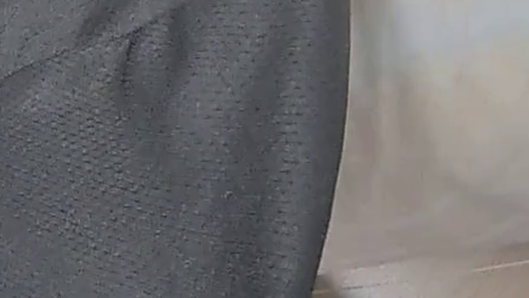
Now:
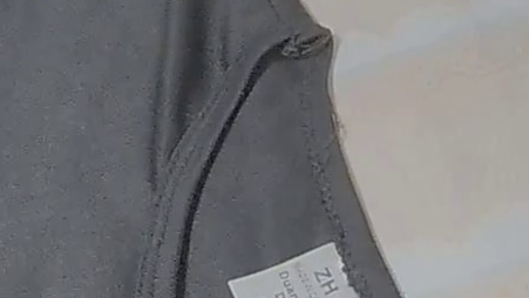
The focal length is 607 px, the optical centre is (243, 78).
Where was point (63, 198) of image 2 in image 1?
out of view
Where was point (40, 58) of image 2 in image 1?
out of view
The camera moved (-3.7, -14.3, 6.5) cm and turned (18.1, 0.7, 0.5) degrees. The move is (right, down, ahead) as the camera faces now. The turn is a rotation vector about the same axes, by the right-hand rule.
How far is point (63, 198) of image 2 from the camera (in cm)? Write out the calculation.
In image 1: out of view, so can't triangulate
Depth ≈ 20.2 cm
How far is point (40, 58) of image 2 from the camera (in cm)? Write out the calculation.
In image 1: out of view, so can't triangulate
Depth ≈ 24.2 cm
